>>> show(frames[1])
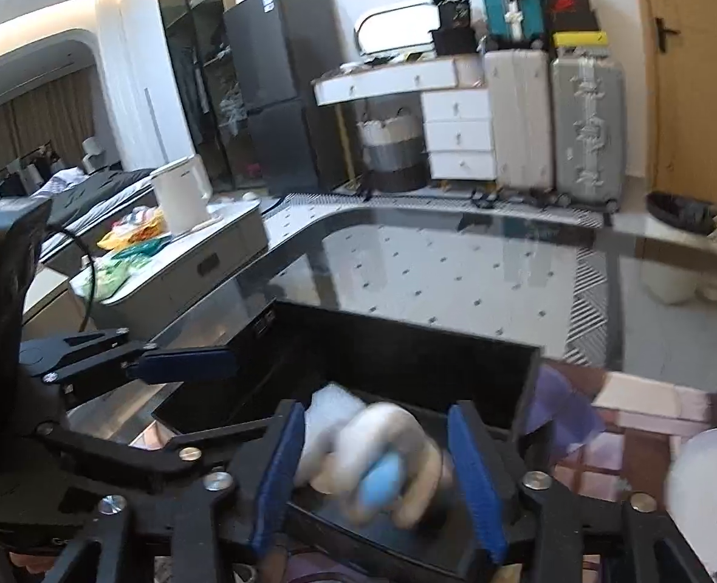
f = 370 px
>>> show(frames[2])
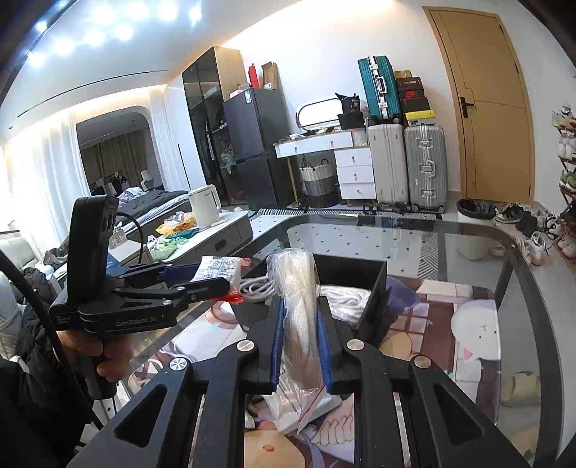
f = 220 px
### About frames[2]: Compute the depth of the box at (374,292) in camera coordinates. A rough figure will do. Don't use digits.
Twenty-two centimetres

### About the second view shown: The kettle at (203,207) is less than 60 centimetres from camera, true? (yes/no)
No

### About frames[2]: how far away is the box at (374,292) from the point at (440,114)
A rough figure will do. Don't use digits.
Two hundred twenty-seven centimetres

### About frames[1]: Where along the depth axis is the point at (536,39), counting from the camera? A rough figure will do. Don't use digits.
One hundred twenty-seven centimetres

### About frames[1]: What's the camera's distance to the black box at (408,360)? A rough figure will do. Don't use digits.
Twenty centimetres

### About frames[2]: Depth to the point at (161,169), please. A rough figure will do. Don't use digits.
Three hundred three centimetres

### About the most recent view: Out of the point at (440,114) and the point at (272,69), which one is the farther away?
The point at (272,69)

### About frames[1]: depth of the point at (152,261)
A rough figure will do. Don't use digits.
Ninety-three centimetres

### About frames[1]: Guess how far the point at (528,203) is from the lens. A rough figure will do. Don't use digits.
One hundred sixty-seven centimetres

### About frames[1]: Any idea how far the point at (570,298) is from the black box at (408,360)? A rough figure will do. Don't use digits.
Twenty-two centimetres

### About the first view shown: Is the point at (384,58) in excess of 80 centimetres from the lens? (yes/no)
Yes

